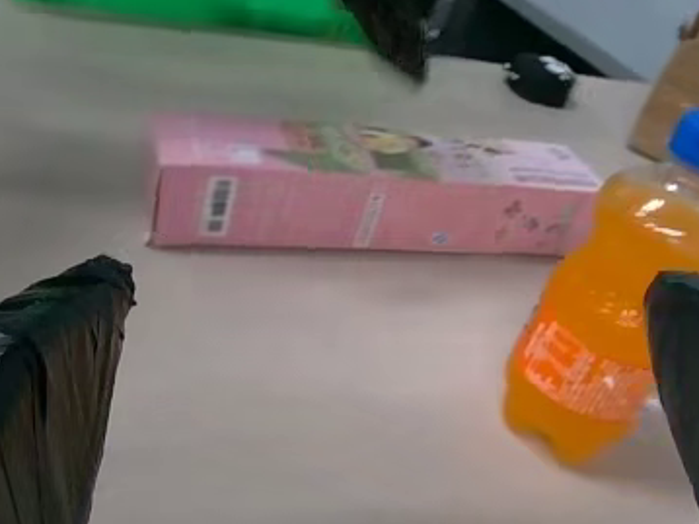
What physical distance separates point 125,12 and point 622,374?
50.4 centimetres

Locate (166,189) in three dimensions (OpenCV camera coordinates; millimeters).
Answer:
(-89, -35, 369)

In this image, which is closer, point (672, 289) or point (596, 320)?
point (672, 289)

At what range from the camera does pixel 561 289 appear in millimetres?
315

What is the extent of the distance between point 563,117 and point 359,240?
0.34 metres

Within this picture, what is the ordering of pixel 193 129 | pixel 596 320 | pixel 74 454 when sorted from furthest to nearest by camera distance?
1. pixel 193 129
2. pixel 596 320
3. pixel 74 454

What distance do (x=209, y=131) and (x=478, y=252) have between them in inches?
6.57

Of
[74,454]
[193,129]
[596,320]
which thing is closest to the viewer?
[74,454]

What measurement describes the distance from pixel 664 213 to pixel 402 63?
0.15 meters

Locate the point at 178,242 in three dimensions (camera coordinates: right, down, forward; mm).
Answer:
(-87, -10, 385)

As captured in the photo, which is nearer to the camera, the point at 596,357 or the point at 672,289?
the point at 672,289

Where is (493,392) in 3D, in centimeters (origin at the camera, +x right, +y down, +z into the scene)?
(6.6, 6.0, 35.8)

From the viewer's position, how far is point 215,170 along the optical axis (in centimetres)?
37.1

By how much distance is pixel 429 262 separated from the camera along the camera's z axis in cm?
43.0

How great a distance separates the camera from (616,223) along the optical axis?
0.958 ft

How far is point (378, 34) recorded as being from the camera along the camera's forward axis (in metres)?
0.37

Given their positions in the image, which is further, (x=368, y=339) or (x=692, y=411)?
(x=368, y=339)

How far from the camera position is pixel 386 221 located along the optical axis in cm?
41.3

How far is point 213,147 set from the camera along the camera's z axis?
1.258ft

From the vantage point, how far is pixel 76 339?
3.18 inches

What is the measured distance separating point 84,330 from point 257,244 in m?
0.32

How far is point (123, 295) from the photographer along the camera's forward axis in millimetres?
101
